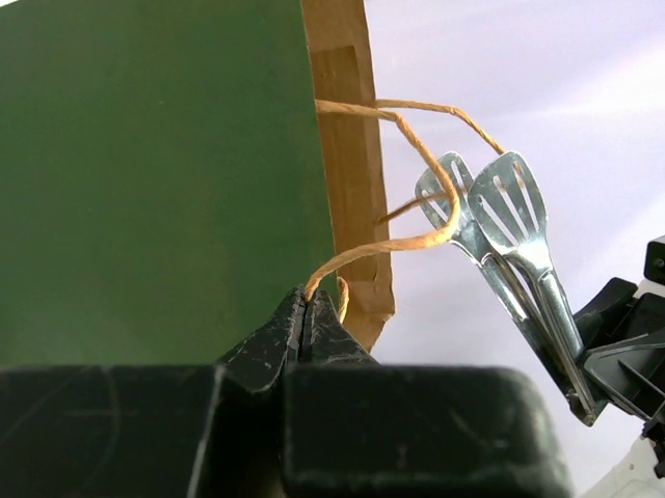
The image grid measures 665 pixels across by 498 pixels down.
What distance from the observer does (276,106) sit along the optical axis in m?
0.147

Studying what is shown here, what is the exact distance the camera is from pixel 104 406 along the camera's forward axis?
0.105 feet

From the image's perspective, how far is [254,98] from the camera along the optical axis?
0.149m

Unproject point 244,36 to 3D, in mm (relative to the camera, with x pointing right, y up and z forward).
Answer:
(-29, 77, 144)

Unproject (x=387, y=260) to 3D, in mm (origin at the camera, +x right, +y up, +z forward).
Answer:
(42, -5, 278)

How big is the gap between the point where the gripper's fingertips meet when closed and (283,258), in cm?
2.1

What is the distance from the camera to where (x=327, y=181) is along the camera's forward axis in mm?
275

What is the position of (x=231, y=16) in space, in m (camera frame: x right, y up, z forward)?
(-0.033, 0.085, 0.144)

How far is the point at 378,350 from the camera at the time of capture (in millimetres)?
882

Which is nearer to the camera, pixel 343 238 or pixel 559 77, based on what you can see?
pixel 343 238

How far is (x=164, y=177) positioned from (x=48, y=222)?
7.6 cm

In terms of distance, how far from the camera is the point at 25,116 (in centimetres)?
18.8

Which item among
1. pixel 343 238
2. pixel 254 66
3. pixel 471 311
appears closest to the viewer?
pixel 254 66

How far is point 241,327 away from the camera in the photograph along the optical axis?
174mm

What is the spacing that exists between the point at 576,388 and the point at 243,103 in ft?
1.027

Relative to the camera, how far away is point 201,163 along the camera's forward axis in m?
0.162

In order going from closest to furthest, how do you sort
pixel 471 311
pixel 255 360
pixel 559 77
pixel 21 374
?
1. pixel 21 374
2. pixel 255 360
3. pixel 559 77
4. pixel 471 311

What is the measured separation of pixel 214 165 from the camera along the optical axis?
0.160 metres

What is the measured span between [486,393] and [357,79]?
0.806ft

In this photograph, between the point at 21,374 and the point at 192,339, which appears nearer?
the point at 21,374

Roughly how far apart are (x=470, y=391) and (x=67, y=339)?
9.50 inches

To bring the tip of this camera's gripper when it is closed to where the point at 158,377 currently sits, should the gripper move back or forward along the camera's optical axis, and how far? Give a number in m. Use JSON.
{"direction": "back", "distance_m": 0.116}

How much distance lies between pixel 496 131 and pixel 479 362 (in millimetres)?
444

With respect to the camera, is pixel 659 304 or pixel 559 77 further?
pixel 559 77

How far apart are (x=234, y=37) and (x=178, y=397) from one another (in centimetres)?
14.6

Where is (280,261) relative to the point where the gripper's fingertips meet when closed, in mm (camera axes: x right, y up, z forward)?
(-12, 13, 12)

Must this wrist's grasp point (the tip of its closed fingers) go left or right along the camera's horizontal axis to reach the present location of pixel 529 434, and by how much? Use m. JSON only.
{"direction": "right", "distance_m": 0.021}
